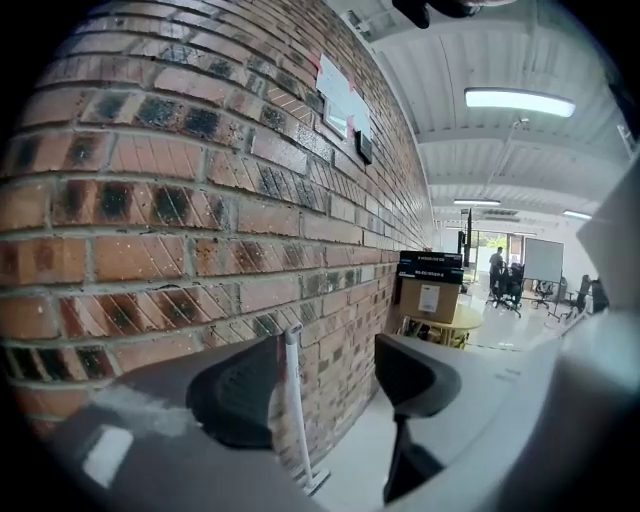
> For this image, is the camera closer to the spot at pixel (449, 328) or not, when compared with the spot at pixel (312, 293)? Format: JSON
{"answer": false}
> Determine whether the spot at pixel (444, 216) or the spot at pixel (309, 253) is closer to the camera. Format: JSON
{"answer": "spot at pixel (309, 253)"}
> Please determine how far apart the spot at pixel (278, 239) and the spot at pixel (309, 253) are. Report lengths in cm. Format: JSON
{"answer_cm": 7.5}
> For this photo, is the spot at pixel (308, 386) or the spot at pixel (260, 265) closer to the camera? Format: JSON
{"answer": "spot at pixel (260, 265)"}
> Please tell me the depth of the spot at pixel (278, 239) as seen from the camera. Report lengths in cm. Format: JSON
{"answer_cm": 24.0}
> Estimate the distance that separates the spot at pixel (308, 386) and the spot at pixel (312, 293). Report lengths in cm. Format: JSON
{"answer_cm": 26.3}
